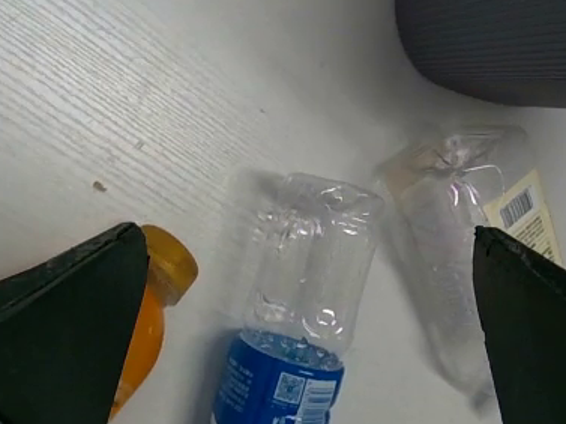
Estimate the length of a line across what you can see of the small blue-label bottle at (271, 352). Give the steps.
True size: about 6.0 cm
Edge pixels: (233, 342), (342, 372)
Size in the image = sqrt((342 - 233)^2 + (372 - 342)^2) = 113 px
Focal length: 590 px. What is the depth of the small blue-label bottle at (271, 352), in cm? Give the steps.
Distance = focal length * true size / size in the image = 590 * 6.0 / 113 = 31.3 cm
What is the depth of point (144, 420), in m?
0.316
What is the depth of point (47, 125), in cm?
28.1
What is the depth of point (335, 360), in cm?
32.1
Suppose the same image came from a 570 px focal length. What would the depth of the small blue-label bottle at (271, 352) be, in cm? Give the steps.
Distance = focal length * true size / size in the image = 570 * 6.0 / 113 = 30.3 cm
